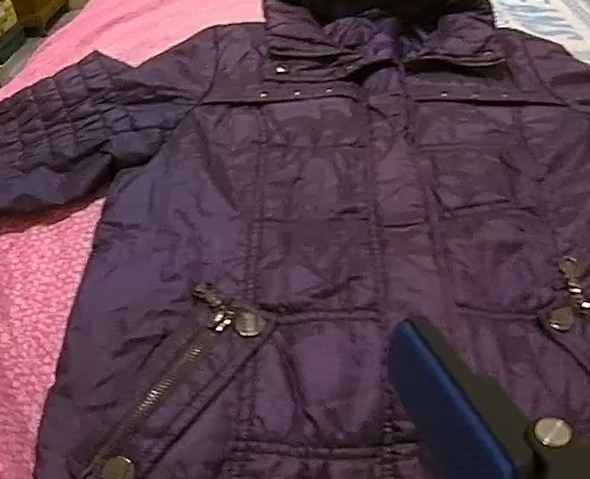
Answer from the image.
Q1. Compute the depth of pixel (47, 207) in camera coordinates. [centimetres]
A1. 30.4 centimeters

Q2. I need to know: is pixel (221, 5) over 40 centimeters from the camera?
A2. yes

Q3. Is pixel (51, 230) nearer the camera than pixel (305, 383), or is it the reverse?
A3. pixel (305, 383)

Q4. distance camera pixel (161, 315)
[centimetres]
A4. 24.1 centimeters

Q5. Based on this photo, what's the distance between pixel (271, 313) and pixel (346, 265) (centimetres)?
A5. 4.6 centimeters

